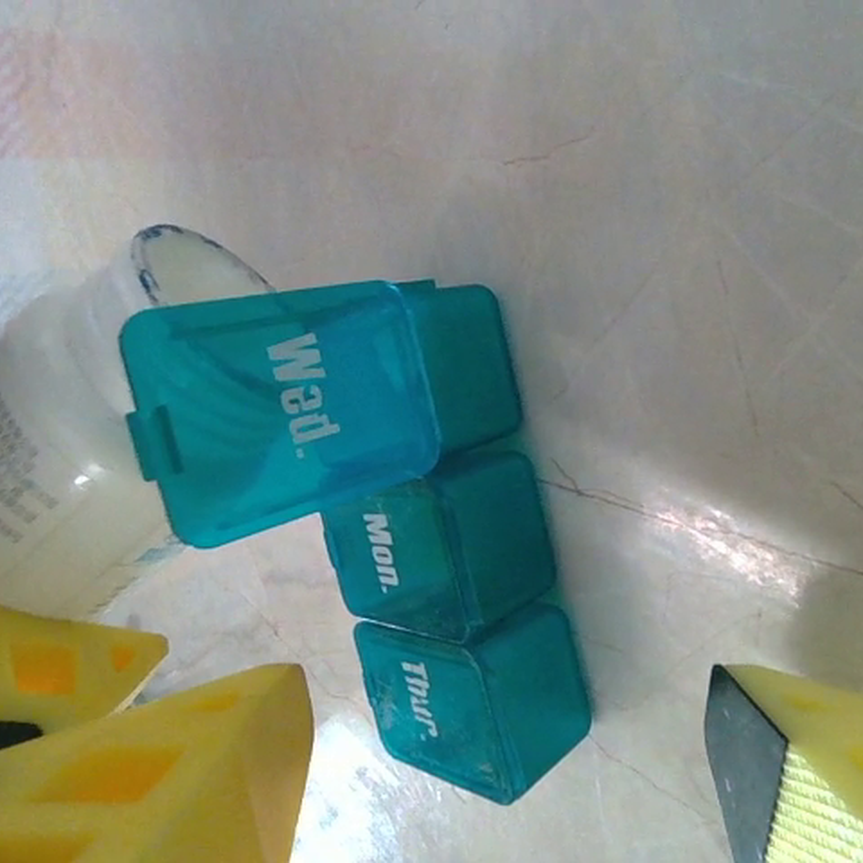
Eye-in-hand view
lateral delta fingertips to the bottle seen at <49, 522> Something like 68 mm left.
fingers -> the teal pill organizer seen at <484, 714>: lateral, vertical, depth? Looks like 4 mm left, 18 mm down and 14 mm forward.
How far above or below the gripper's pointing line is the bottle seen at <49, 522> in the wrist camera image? Target offset 15 mm up.
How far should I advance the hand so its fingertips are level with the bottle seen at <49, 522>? About 19 mm.
